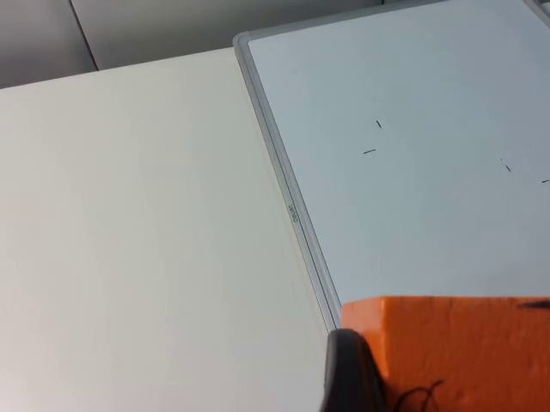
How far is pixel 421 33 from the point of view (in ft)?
2.17

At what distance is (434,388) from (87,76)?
2.108ft

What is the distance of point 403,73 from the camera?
2.040ft

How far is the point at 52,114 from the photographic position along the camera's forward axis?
0.61 m

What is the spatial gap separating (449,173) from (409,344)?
0.46m

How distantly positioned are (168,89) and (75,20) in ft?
0.52

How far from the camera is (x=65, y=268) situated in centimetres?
49.1

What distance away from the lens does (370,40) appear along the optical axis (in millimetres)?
660

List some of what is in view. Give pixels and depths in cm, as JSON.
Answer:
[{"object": "orange cube", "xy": [464, 344], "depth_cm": 10.3}]

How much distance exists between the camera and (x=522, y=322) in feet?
0.34

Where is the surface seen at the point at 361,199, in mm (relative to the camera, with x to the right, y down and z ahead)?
(81, -16, 517)

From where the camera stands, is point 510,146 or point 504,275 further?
point 510,146

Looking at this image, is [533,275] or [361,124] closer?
[533,275]

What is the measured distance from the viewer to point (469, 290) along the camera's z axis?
1.489 feet

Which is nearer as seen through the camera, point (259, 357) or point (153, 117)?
point (259, 357)

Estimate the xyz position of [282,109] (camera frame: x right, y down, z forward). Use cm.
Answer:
(0.4, -12.0, 59.7)

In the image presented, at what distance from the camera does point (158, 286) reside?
1.559 feet

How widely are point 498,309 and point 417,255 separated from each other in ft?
1.25
